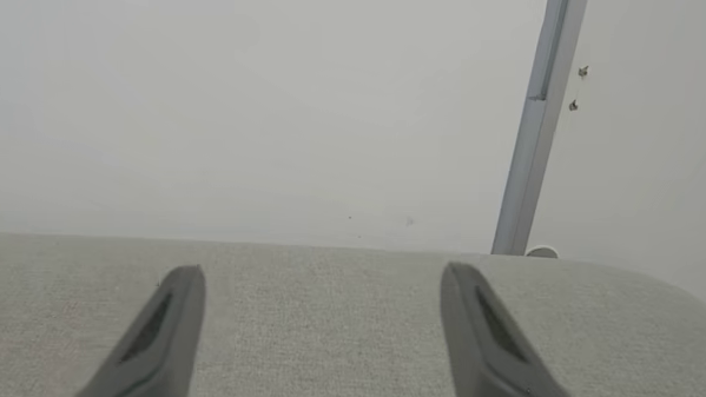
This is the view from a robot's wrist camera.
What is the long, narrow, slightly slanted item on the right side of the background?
A grey strip or channel
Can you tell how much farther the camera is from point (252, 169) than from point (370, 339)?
9.8 inches
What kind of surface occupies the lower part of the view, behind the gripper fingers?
A grey, fabric-like surface
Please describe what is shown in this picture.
Two gripper fingers extend over a grey, fabric-like surface in front of a plain white wall with a narrow grey strip running up it.
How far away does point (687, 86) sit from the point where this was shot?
26.8 inches
